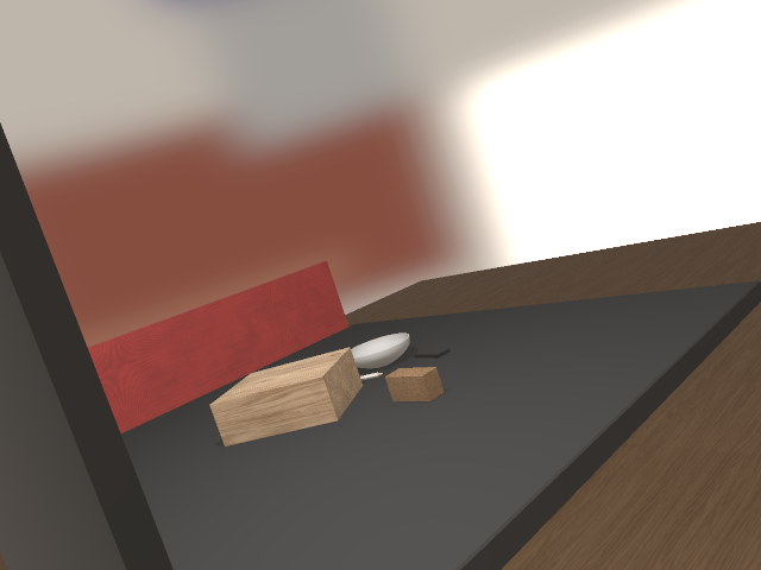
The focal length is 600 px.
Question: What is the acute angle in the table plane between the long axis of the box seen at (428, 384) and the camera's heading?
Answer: 43°.

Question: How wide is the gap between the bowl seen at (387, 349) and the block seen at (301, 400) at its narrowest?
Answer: 50 mm.

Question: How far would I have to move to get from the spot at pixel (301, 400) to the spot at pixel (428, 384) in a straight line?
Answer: 195 mm.

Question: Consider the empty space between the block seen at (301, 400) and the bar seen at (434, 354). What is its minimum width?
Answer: 124 mm.

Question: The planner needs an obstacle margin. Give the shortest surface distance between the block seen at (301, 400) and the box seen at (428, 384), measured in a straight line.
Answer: 81 mm.

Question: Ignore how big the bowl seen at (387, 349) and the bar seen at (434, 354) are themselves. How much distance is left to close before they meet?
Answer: 18 mm.

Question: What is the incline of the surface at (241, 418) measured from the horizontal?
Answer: 90°.

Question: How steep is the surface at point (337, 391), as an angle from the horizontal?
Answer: 90°.

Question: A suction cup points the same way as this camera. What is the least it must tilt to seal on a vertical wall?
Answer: 6°.

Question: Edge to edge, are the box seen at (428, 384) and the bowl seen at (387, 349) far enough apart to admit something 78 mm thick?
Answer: Yes.

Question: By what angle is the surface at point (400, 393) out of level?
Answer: 90°.

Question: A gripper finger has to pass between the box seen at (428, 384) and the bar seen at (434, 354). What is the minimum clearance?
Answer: 152 mm.

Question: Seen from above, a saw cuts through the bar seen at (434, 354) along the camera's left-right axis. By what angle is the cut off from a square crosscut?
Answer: 35°.

